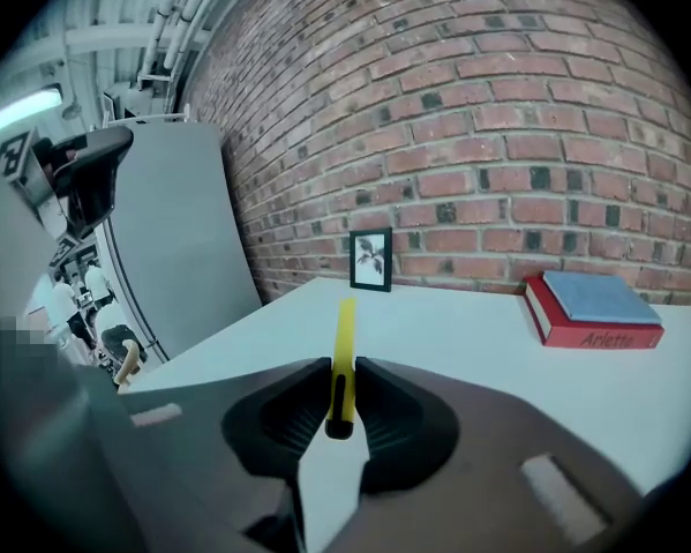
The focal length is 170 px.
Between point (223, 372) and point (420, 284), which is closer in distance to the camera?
point (223, 372)

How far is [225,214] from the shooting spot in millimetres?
642

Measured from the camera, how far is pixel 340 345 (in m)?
0.120

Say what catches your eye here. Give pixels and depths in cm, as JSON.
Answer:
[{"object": "slim yellow utility knife", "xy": [344, 356], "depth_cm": 11.4}]

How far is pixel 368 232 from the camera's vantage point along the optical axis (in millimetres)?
422

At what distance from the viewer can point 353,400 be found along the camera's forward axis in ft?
0.328

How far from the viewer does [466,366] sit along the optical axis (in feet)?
0.618

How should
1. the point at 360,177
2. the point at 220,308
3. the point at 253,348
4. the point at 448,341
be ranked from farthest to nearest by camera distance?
1. the point at 220,308
2. the point at 360,177
3. the point at 253,348
4. the point at 448,341

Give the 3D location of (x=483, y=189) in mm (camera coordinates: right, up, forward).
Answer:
(262, 161, 256)

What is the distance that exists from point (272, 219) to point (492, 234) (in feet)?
2.282

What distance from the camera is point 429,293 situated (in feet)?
1.206

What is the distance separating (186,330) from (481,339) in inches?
35.82

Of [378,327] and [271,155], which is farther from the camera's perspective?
[271,155]

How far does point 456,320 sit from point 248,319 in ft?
1.482

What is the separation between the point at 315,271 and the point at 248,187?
0.494 meters

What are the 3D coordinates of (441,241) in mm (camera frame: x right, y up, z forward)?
(205, 73, 342)

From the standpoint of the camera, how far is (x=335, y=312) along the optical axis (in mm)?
374

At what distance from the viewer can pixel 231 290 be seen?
701 mm
